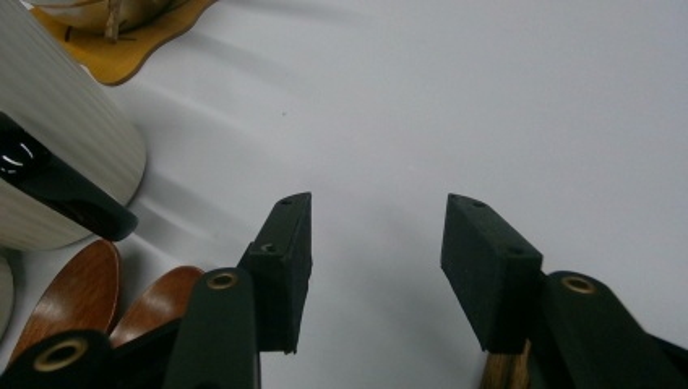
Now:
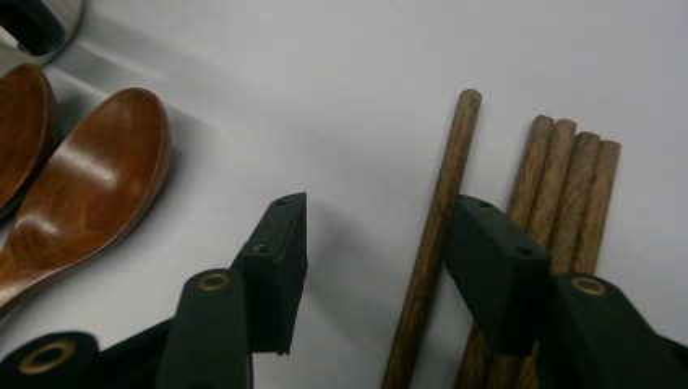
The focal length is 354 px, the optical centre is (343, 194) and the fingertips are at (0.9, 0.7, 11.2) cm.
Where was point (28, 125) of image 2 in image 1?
[99, 288]
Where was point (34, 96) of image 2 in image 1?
[108, 265]
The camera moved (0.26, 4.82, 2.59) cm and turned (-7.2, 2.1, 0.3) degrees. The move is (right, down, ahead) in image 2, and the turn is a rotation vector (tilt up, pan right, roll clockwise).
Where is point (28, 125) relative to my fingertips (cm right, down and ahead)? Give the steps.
Match in image 1: (99, 288)
Lens distortion: small
With the camera's turn undone = (99, 288) rotated by (7.2, -2.1, -0.3) degrees = (86, 245)
Disparity in y = 245 - 125 = 120 px
Pixels from centre = 245 - 194 = 51 px
Depth = (focal length × move down - pixels from centre × move ahead) / disparity = (354 × 4.82 - 51 × 2.59) / 120 = (1706.28 - 132.09) / 120 = 1574.19 / 120 = 13.1 cm
Right of the camera ≈ -11.8 cm
Down from the camera ≈ -2.6 cm
Offset = (right, down, depth) - fingertips = (-11.8, -2.6, 13.1) - (0.9, 0.7, 11.2) = (-12.7, -3.3, 1.9) cm
Between the fingers? no
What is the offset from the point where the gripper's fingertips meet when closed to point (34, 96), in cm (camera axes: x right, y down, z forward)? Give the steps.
Match in image 1: (108, 265)
Lens distortion: small
With the camera's turn undone = (108, 265) rotated by (7.2, -2.1, -0.3) degrees = (93, 222)
Disparity in y = 222 - 96 = 126 px
Pixels from centre = 222 - 194 = 28 px
Depth = (focal length × move down - pixels from centre × move ahead) / disparity = (354 × 4.82 - 28 × 2.59) / 126 = (1706.28 - 72.52) / 126 = 1633.76 / 126 = 13.0 cm
Right of the camera ≈ -11.5 cm
Down from the camera ≈ -3.6 cm
Offset = (right, down, depth) - fingertips = (-11.5, -3.6, 13.0) - (0.9, 0.7, 11.2) = (-12.4, -4.3, 1.8) cm
Between the fingers? no
